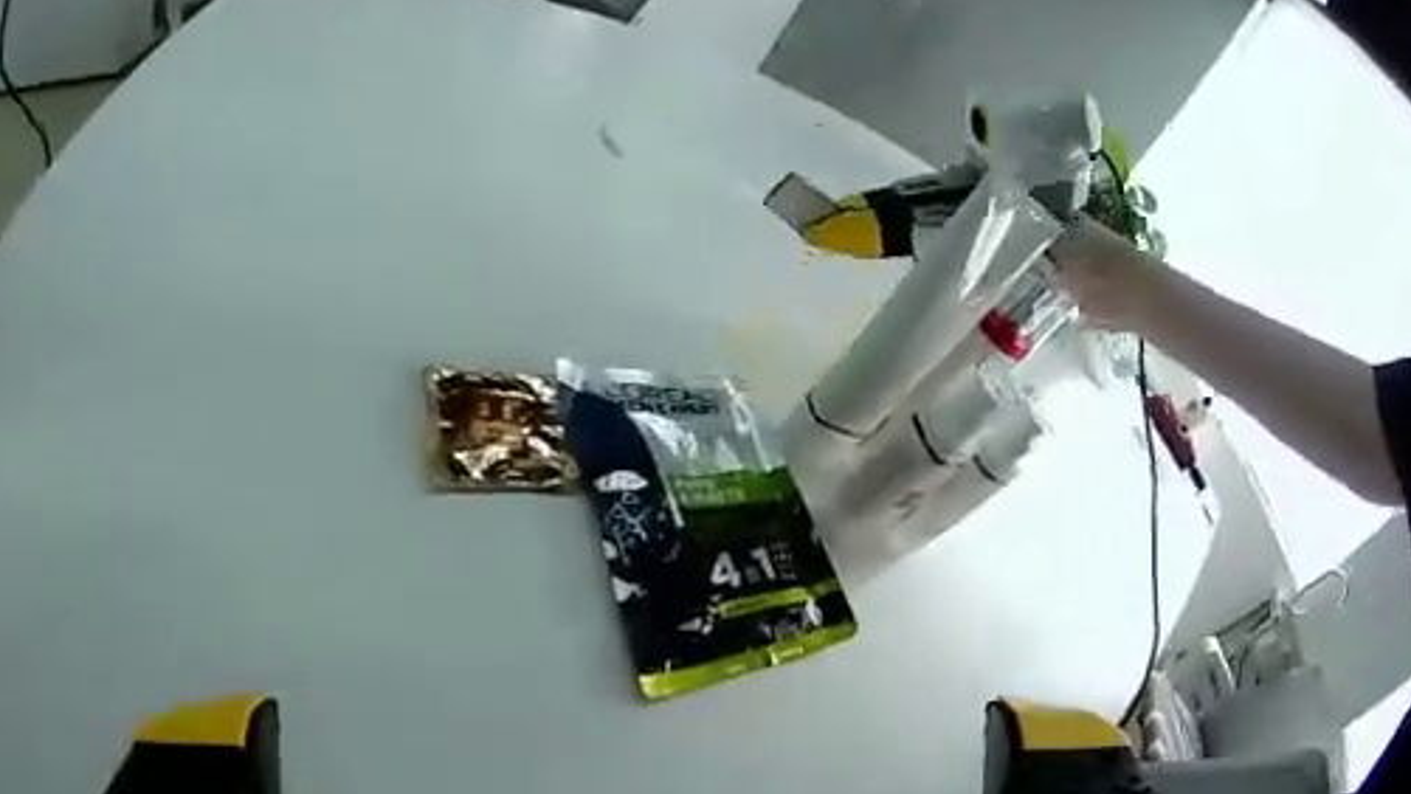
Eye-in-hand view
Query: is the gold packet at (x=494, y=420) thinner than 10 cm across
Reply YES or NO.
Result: YES
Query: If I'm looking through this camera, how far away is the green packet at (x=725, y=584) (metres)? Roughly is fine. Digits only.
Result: 0.25
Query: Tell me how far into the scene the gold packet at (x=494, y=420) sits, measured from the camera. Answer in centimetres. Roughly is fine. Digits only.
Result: 25
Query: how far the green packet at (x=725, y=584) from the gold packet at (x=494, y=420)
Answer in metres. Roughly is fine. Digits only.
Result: 0.12
